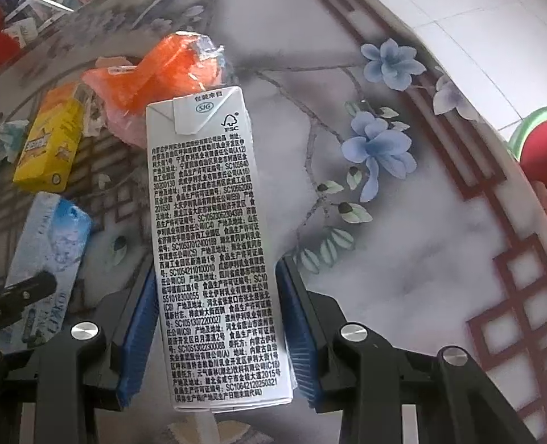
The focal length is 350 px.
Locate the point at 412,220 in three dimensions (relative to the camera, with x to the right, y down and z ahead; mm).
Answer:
(94, 1, 223)

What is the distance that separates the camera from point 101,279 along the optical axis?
0.874 feet

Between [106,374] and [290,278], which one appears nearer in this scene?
[106,374]

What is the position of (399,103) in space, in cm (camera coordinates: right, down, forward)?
(10.5, -9.1, 25.9)

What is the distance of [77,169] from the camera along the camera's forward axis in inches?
12.89

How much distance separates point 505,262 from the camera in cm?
19.3

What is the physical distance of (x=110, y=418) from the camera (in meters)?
0.216

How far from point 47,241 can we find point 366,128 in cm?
26.7

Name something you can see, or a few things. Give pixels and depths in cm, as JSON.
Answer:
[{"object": "white milk carton", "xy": [212, 241], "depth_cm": 11.0}]

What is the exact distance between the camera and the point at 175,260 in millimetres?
109

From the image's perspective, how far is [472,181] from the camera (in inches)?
8.66

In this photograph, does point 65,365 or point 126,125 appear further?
point 126,125

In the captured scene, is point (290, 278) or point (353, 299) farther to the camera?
point (353, 299)

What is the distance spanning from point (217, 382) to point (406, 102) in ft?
0.813

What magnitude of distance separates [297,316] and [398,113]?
0.216 m

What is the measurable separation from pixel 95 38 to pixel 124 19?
57 mm

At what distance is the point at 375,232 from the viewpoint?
22.7 centimetres

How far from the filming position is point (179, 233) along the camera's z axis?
0.363 feet
